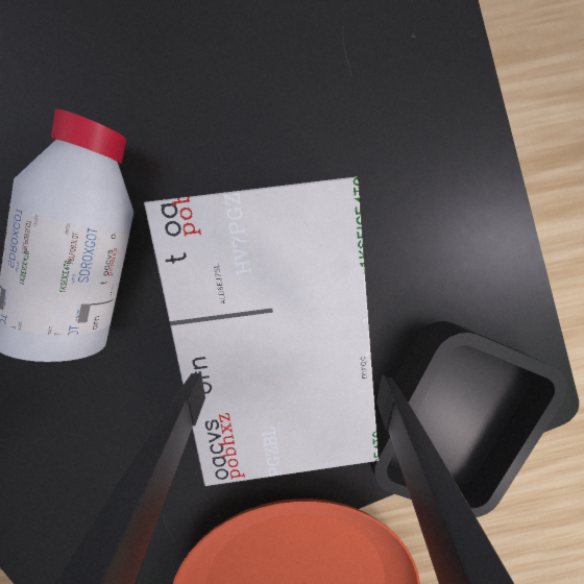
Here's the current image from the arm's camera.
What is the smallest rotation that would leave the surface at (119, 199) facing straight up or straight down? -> 81 degrees.
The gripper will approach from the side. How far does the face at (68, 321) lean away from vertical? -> 47 degrees.
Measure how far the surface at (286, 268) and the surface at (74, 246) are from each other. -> 103 millimeters.
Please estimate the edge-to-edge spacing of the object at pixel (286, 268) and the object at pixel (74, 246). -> 16 millimeters.
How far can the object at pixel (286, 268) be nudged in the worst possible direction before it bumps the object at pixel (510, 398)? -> 12 millimeters.
